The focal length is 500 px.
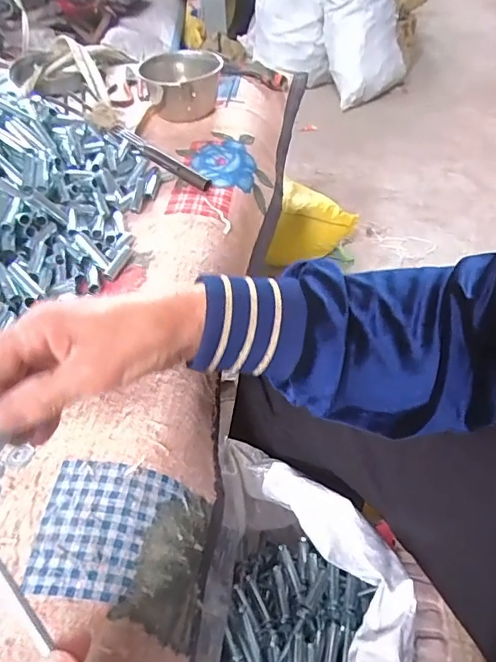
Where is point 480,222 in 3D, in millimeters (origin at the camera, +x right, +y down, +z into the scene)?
(628, -293, 1355)

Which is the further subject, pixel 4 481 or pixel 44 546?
pixel 4 481

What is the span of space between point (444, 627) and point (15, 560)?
0.363 m

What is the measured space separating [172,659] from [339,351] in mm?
212

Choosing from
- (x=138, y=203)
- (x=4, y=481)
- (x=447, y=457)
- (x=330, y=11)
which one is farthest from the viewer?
(x=330, y=11)

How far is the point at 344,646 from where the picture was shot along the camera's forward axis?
1.469 ft

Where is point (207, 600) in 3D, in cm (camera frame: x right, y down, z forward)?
(-3.3, 22.2, 41.3)

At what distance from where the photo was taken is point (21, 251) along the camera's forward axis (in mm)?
475

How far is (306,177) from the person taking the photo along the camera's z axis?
5.442ft

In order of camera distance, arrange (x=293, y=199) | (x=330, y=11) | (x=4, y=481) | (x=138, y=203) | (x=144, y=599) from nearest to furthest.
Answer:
(x=144, y=599)
(x=4, y=481)
(x=138, y=203)
(x=293, y=199)
(x=330, y=11)

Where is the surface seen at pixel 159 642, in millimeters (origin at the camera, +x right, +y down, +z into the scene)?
(-53, 185, 298)

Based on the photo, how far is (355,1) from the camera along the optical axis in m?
1.926

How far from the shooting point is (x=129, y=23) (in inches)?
85.33

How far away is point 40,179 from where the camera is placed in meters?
0.504

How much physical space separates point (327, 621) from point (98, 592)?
0.872 feet

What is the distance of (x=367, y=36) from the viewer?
200.4 centimetres

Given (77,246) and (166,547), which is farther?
(77,246)

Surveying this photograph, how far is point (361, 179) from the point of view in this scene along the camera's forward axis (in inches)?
61.80

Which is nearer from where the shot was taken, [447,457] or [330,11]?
[447,457]

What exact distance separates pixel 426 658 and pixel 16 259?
1.647ft

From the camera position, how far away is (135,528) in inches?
12.43

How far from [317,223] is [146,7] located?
1.537 meters

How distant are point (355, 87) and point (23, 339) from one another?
6.852 ft
